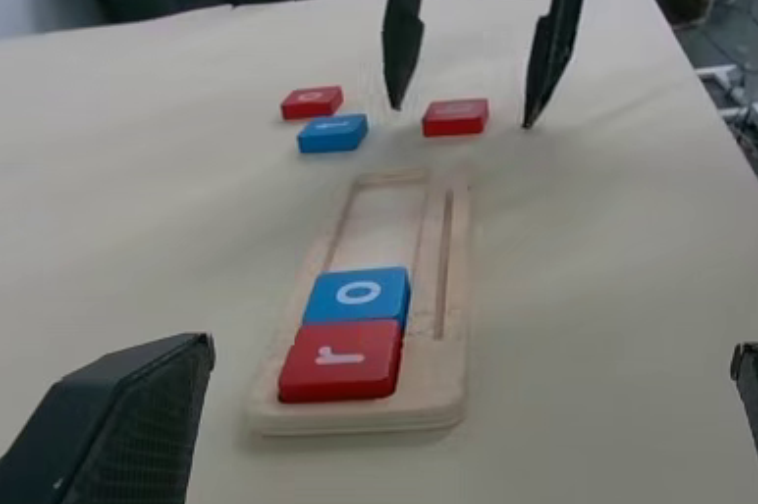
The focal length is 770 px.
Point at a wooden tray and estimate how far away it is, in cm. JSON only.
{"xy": [405, 216], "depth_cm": 30.3}
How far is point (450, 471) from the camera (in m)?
0.190
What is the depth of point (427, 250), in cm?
27.3
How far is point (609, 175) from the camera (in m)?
0.319
